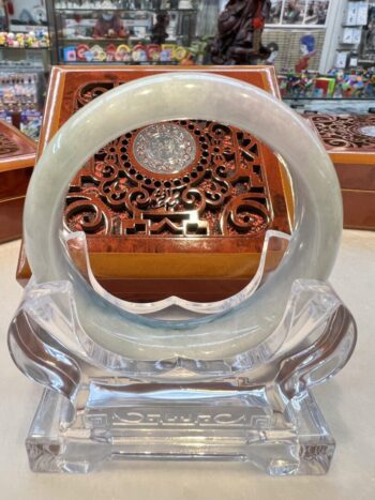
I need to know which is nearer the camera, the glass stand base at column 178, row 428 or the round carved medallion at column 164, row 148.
glass stand base
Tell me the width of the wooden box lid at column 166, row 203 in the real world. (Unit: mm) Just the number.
91
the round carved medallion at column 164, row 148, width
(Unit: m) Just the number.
0.021
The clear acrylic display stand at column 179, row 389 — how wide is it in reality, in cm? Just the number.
7.9
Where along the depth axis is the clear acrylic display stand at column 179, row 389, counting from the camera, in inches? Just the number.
7.1
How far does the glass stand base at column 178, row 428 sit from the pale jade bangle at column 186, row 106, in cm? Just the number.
8.0
